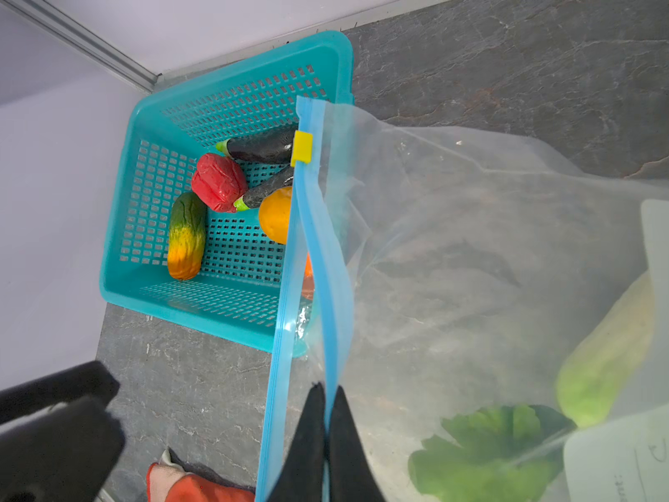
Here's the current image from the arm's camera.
* **depth reading for the spot at <177, 213>:** 40 cm
* **camera depth of the spot at <578, 81>:** 25 cm
* **depth of the spot at <86, 377>:** 11 cm
